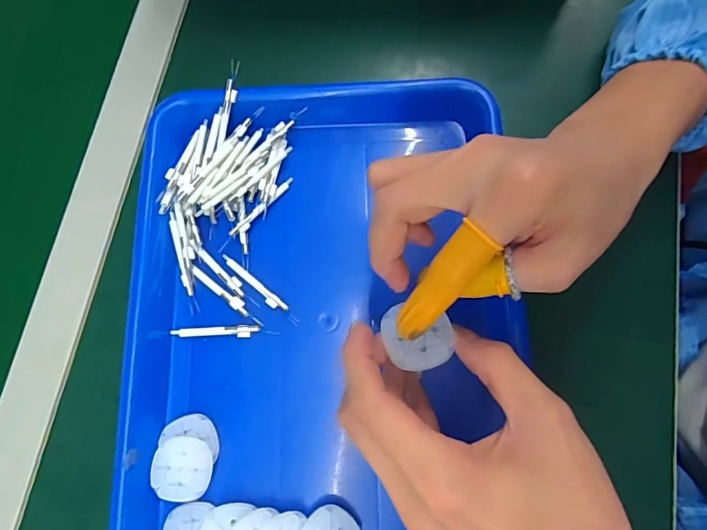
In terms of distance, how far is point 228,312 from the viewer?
12.00 inches

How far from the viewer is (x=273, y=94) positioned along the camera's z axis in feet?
1.062

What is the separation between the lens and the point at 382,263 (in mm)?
214

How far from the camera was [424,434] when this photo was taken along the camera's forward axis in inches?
7.23

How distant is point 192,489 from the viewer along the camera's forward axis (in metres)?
0.265

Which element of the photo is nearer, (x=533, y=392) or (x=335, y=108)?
(x=533, y=392)

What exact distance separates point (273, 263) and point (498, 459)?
189mm

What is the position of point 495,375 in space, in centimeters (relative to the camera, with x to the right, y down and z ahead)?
(6.6, 5.1, 21.0)

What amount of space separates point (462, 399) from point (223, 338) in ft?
0.515

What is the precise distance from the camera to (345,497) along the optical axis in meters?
0.284

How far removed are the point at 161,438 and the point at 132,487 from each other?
0.095 ft

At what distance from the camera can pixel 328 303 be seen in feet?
1.012

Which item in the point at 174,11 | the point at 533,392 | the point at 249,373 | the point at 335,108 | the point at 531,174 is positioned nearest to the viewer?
the point at 531,174

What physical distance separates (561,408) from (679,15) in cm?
24.1

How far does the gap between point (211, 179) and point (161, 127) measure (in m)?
0.053

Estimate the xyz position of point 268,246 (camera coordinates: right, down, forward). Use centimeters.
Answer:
(-5.9, -1.3, 31.5)

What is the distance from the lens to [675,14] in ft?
0.882

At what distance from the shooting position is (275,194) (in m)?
0.324

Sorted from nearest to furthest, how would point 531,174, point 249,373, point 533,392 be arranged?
point 531,174
point 533,392
point 249,373

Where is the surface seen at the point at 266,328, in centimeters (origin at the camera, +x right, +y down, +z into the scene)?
(-5.8, 4.2, 30.1)

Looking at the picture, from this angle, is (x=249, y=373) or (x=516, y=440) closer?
(x=516, y=440)

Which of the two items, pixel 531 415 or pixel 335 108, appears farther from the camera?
pixel 335 108
